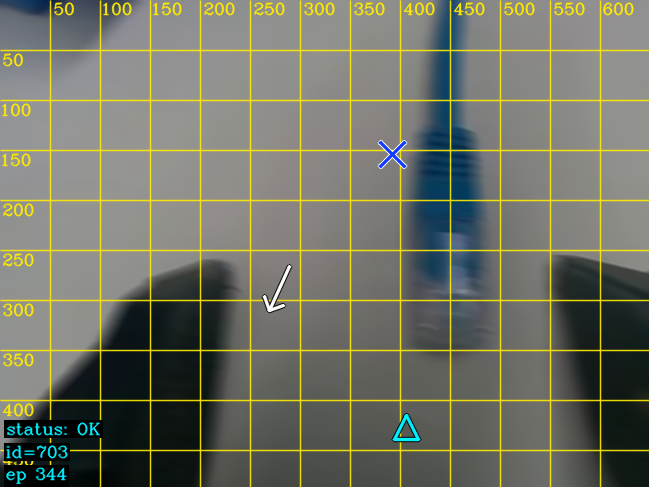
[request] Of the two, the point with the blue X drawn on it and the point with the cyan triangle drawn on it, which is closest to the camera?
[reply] The point with the cyan triangle drawn on it.
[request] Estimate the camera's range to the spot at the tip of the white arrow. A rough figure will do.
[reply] 10 cm.
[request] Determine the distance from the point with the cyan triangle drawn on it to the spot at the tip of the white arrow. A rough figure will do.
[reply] 3 cm.
